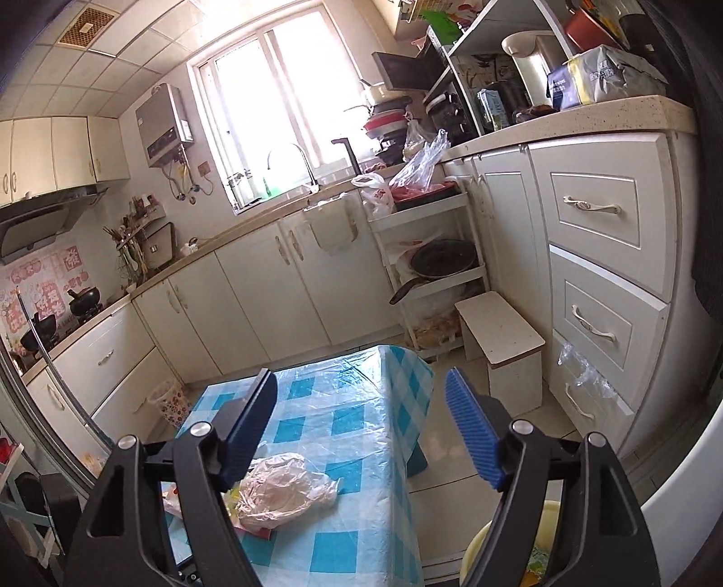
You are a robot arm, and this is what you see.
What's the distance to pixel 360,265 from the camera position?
1.2 m
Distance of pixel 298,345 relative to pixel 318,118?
1.4 m
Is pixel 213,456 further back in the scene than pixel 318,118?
Nope
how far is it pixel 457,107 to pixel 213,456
1.3 m
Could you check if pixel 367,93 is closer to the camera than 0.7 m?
Nope
